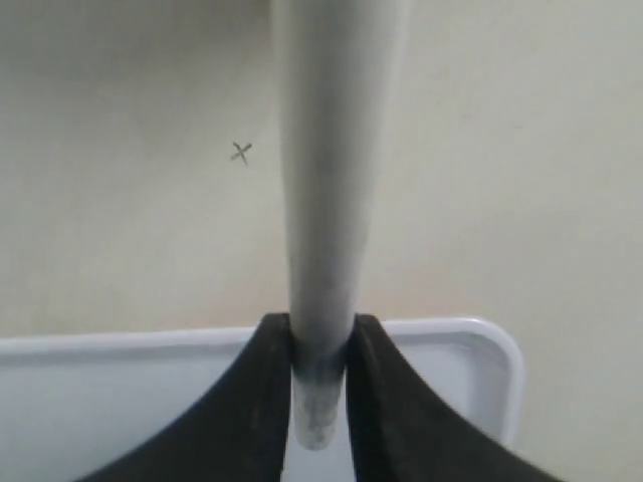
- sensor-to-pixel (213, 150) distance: 18.1 cm
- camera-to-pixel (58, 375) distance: 20.8 cm
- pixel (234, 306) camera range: 20.4 cm
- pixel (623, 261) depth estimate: 21.1 cm
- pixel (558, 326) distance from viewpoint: 22.0 cm
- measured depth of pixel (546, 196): 19.8 cm
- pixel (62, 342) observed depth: 19.3 cm
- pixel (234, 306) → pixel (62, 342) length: 6.6 cm
